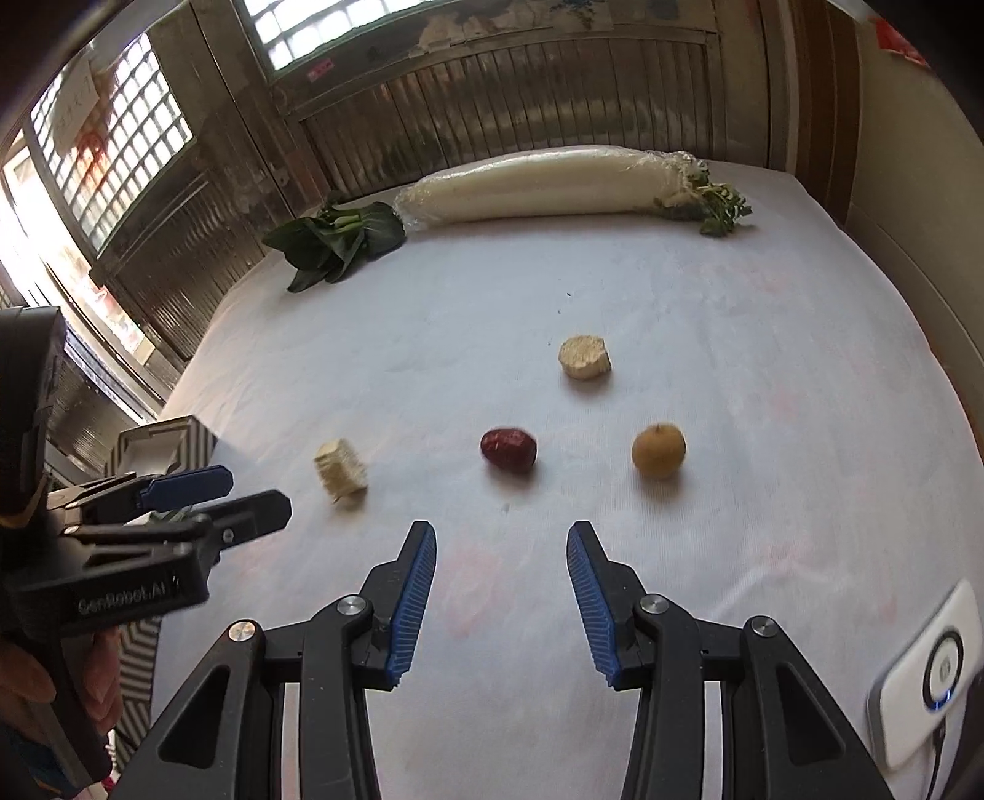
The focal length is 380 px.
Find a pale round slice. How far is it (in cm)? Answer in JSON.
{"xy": [585, 356], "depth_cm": 19.8}
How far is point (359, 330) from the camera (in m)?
0.293
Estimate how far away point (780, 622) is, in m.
0.113
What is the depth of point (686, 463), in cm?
16.6
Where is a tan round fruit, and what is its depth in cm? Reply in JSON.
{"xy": [658, 450], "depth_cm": 15.3}
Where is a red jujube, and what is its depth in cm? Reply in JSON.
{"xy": [508, 450], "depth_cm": 17.6}
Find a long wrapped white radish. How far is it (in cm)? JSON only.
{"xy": [542, 184], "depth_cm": 28.9}
